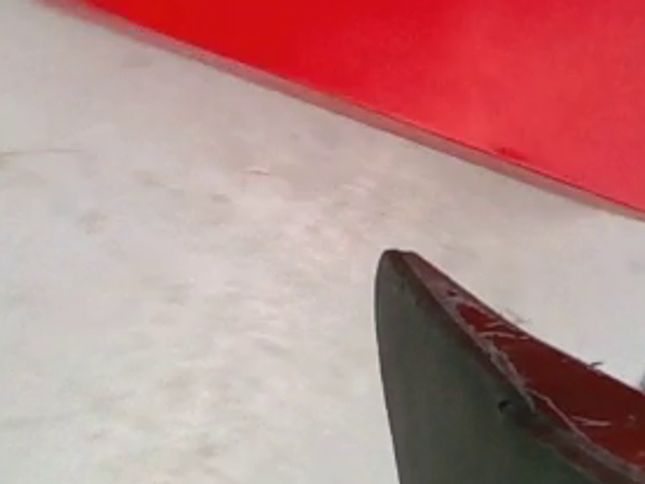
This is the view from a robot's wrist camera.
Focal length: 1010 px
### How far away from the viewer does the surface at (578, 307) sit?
Relative to the camera, the surface at (578, 307) sits at a depth of 40.3 centimeters.

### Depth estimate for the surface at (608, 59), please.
The range from the camera to the surface at (608, 59) is 29.7 centimeters.

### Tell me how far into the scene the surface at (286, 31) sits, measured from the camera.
In this image, the depth of the surface at (286, 31) is roughly 25.5 centimeters.

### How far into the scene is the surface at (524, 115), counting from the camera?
The surface at (524, 115) has a depth from the camera of 28.9 centimeters.

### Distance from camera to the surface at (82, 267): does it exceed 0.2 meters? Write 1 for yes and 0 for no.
1

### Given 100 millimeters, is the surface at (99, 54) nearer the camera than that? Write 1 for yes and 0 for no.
0

